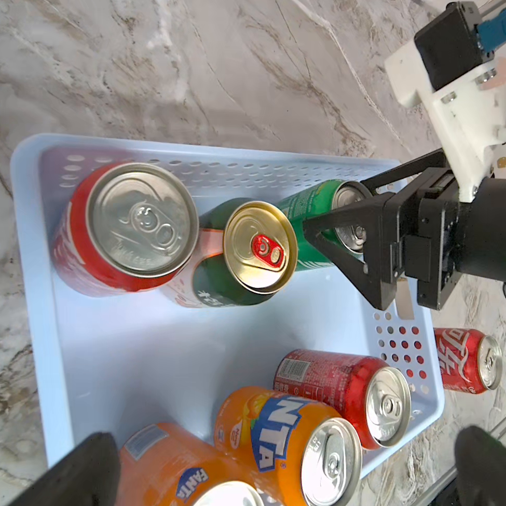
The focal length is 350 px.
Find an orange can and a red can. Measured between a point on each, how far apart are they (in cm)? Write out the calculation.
Orange can: at (289, 438), depth ≈ 22.1 cm
Red can: at (366, 388), depth ≈ 25.5 cm
Gap across the image ≈ 5.8 cm
Depth gap = 25.5 - 22.1 = 3.4 cm
Total distance = √(gap across the image² + depth gap²) = √(5.8² + 3.4²) = 6.7 cm
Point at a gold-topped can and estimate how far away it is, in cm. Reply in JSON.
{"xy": [245, 256], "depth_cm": 20.5}
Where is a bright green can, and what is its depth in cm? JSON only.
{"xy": [331, 193], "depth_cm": 26.0}
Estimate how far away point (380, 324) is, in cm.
40.7
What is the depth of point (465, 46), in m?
0.166
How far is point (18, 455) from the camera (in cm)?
22.0
